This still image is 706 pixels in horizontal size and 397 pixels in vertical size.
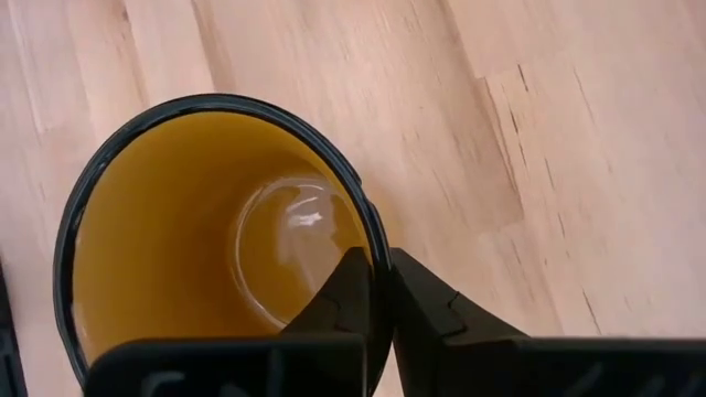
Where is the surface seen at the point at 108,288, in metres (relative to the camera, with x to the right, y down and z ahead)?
(-0.079, 0.028, 0.116)

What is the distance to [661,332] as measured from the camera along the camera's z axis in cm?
15.6

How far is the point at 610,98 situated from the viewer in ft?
0.53

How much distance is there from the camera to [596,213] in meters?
0.16

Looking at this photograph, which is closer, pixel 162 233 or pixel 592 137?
pixel 162 233

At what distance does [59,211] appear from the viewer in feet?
0.76

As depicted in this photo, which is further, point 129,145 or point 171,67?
point 171,67

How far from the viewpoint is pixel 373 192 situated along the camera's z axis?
186 mm

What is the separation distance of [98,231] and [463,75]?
16.7 cm

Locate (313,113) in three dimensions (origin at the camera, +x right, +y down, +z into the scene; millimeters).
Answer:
(-20, -48, 194)

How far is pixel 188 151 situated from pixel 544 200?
0.507ft

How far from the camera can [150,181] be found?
121 mm

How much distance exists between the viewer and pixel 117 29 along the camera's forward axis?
224 mm

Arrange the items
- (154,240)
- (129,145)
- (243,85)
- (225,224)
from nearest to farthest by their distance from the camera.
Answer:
(129,145) → (154,240) → (225,224) → (243,85)

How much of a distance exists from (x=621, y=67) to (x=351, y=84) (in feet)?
0.41

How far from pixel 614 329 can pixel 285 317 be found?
148 millimetres

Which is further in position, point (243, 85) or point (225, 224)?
point (243, 85)

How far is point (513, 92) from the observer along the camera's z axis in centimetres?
17.1

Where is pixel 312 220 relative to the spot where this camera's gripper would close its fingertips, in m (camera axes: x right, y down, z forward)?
(-0.027, -0.011, 0.047)

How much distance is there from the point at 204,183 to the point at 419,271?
0.293ft

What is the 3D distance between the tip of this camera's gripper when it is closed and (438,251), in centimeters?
7.7

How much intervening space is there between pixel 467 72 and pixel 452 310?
143 mm

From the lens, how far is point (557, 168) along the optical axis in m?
0.17

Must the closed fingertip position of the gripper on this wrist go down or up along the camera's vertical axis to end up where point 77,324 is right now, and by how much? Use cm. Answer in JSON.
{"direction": "down", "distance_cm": 1.9}

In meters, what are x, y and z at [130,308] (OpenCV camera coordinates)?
(-0.074, 0.036, 0.119)

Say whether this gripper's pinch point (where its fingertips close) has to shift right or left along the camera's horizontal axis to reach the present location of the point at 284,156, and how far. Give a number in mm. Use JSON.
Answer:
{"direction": "left", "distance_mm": 35}

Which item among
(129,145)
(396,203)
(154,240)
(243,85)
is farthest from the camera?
(243,85)
